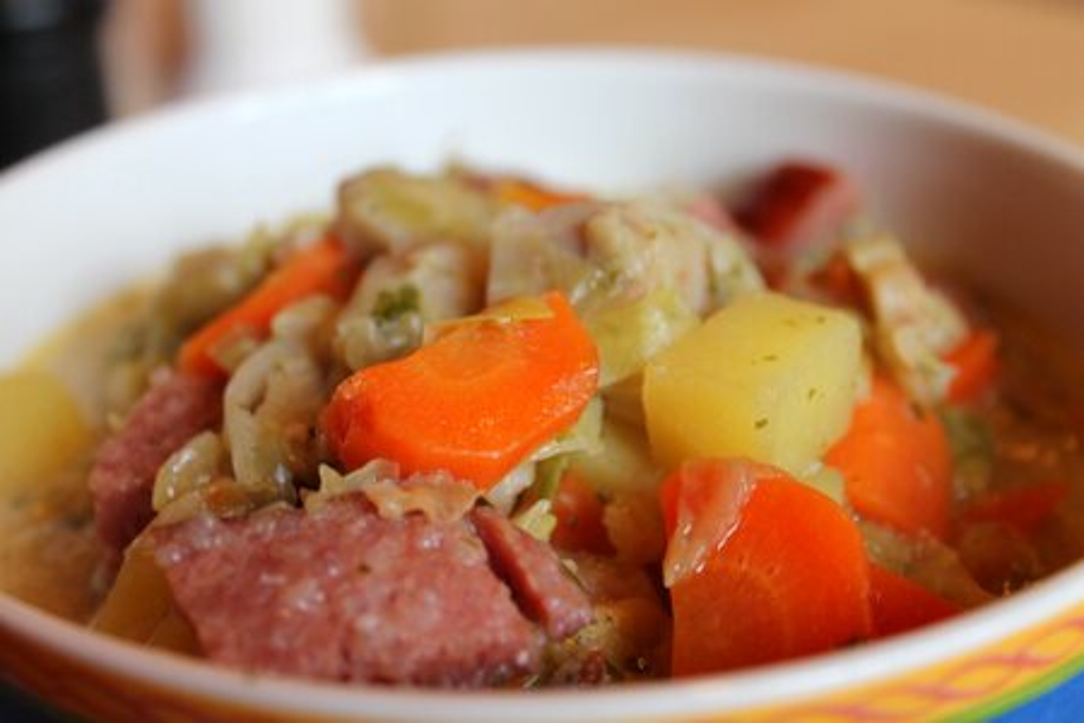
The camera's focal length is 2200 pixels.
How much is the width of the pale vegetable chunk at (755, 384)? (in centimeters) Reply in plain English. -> 2.6 centimeters wide.
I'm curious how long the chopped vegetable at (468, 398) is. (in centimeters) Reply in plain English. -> Maybe 3.1 centimeters.
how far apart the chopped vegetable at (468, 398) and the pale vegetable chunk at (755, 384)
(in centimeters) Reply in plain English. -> About 3.4 centimeters.
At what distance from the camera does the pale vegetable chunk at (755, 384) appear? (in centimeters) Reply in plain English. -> Depth: 25.3 centimeters.
